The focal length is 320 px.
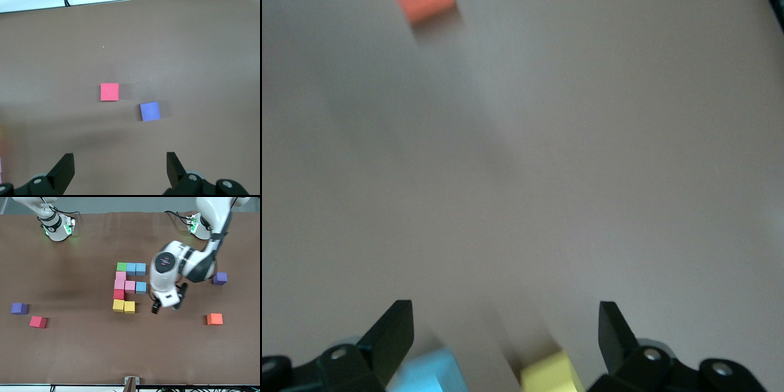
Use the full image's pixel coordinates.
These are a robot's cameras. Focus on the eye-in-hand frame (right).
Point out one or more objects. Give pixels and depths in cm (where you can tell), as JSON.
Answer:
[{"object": "orange block", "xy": [428, 7]}, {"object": "yellow cube", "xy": [552, 375], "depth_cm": 35.6}, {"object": "light blue cube", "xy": [425, 371], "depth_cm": 33.6}]

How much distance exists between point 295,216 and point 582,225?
13.41 inches

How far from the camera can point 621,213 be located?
1.218 feet

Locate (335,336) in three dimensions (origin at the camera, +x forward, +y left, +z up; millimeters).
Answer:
(379, 230, -165)

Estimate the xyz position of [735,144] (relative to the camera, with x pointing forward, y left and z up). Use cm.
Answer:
(36.7, -24.7, 6.5)

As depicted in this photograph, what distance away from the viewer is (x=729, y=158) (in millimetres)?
368

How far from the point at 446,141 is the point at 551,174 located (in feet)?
0.419

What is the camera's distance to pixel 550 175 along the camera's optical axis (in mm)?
369

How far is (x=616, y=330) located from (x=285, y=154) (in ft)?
1.366

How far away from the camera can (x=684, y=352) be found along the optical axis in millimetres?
379

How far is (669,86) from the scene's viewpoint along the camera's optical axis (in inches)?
14.35

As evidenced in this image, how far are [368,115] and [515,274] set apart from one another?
252 millimetres

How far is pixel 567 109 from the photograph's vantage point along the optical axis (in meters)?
0.366

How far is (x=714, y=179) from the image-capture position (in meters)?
0.369

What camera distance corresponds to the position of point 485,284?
14.77 inches
